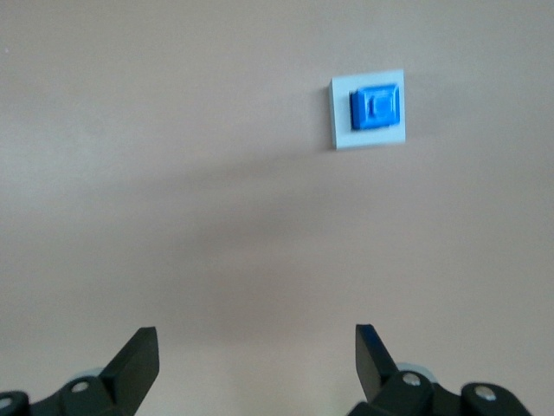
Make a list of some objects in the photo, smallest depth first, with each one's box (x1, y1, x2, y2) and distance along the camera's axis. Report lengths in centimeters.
1. blue plastic block: [330, 70, 405, 150], 41.8 cm
2. light blue square block: [329, 69, 406, 150], 44.8 cm

